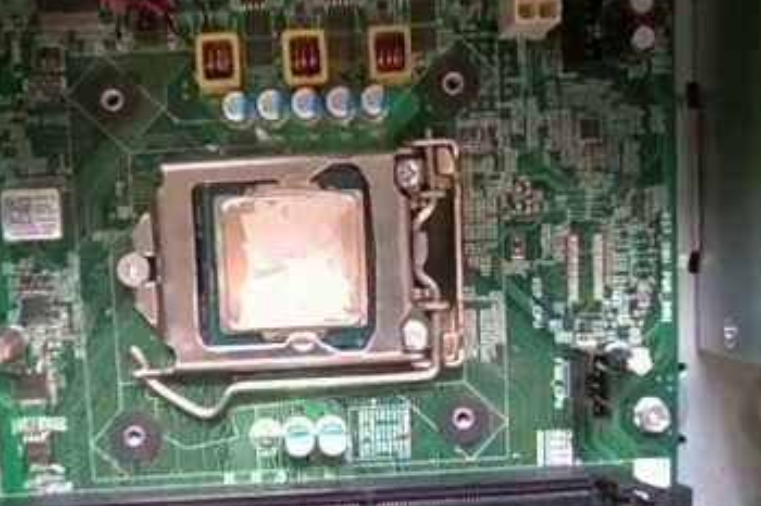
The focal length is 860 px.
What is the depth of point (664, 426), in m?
0.195
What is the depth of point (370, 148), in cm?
18.9
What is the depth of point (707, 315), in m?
0.198
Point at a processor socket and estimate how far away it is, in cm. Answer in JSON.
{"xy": [288, 261], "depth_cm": 18.8}
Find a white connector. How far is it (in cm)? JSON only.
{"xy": [529, 3], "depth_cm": 17.7}
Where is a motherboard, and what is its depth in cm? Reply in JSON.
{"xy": [192, 155], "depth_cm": 19.0}
